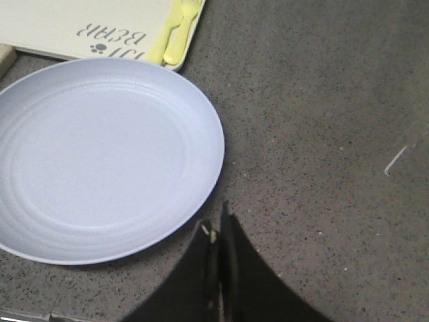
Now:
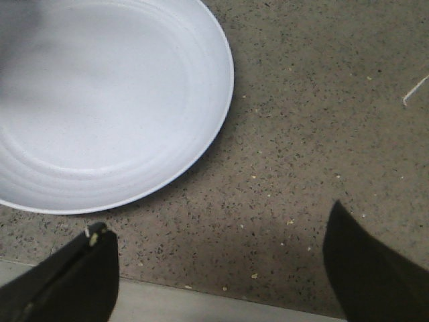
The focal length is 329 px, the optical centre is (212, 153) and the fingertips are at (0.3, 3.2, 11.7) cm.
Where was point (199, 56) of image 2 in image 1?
[195, 130]
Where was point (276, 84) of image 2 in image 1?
[261, 153]
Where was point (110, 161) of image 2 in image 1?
[114, 219]
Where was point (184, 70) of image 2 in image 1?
[182, 141]
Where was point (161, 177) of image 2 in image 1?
[159, 232]
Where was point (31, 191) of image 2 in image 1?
[42, 245]
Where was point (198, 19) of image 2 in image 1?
[195, 100]
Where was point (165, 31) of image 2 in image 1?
[167, 110]
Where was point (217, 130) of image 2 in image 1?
[210, 190]
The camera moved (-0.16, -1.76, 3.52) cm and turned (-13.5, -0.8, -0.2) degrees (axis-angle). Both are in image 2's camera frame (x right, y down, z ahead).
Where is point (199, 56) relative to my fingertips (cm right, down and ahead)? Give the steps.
Same point in image 1: (195, 130)
Lens distortion: small
Without the rotation = (195, 130) rotated by (13.5, 0.8, 0.2) degrees = (199, 49)
Parallax in y = 49 - 56 = -7 px, too small to triangulate
Depth by eye ≈ 28.7 cm
Right of the camera = (x - centre x) * depth / focal length = (199 - 212) * 28.7 / 329 = -1.1 cm
Down from the camera = (y - centre y) * depth / focal length = (56 - 153) * 28.7 / 329 = -8.5 cm
Offset = (right, down, depth) - fingertips = (-1.1, -8.5, 28.7) - (0.3, 3.2, 11.7) = (-1.4, -11.7, 17.0) cm
Between the fingers? no
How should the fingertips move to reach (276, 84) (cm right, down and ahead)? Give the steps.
Same point in image 1: (261, 153)
Lens distortion: small
Without the rotation = (261, 153) rotated by (13.5, 0.8, 0.2) degrees = (267, 74)
Parallax in y = 74 - 84 = -10 px
Pixels from centre = 74 - 153 = -79 px
Depth = (focal length * move down - pixels from centre * move ahead) / parallax = (329 * (-1.76) - (-79) * 3.52) / (-10) = (-579.04 - (-278.08)) / (-10) = -300.96 / (-10) = 30.1 cm
Right of the camera = (x - centre x) * depth / focal length = (276 - 212) * 30.1 / 329 = 5.9 cm
Down from the camera = (y - centre y) * depth / focal length = (84 - 153) * 30.1 / 329 = -6.3 cm
Offset = (right, down, depth) - fingertips = (5.9, -6.3, 30.1) - (0.3, 3.2, 11.7) = (5.6, -9.5, 18.4) cm
Between the fingers? no
